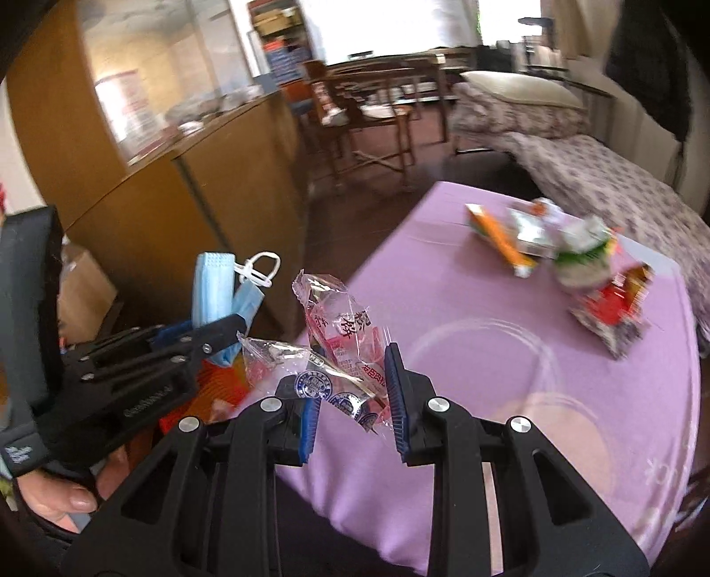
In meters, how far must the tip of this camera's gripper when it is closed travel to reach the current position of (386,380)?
0.031

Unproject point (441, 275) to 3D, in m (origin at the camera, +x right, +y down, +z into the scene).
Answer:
(0.100, -0.010, 0.308)

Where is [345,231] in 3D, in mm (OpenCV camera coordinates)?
(-54, -253, 1290)

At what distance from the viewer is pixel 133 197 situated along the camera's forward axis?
1.391 ft

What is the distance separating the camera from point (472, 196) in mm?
412

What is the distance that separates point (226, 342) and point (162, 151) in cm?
54.8

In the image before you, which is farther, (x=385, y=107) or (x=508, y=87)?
(x=385, y=107)

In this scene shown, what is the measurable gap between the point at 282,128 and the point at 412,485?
1349 millimetres

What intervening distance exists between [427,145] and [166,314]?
2.030 metres

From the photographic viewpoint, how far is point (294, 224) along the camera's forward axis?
3.708ft

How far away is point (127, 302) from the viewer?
0.648 metres

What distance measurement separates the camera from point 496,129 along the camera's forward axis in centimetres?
106.3

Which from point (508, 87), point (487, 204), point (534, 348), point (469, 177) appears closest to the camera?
point (534, 348)

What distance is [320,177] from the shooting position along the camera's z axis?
1820mm

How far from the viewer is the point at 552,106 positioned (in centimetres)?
96.9

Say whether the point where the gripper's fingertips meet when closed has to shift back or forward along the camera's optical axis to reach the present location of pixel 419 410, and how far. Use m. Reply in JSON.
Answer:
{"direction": "back", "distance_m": 0.053}

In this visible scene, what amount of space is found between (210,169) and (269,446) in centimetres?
61.6

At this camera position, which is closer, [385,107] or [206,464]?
[206,464]

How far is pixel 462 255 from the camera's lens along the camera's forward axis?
1.063ft

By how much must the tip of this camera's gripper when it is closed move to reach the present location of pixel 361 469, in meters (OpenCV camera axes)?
(0.003, 0.112, 0.052)

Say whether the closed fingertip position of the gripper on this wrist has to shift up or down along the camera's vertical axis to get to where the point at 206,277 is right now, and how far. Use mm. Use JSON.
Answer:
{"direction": "up", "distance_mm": 41}

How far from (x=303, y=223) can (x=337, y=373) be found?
128.8 cm

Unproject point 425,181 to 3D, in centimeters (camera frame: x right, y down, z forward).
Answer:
(40.9, -60.6, 149.1)

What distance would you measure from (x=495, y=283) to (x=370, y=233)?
3.253ft

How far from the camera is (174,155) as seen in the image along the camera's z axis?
0.392m

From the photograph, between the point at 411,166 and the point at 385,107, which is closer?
the point at 385,107

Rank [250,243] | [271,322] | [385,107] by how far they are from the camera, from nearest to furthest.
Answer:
[250,243] < [271,322] < [385,107]
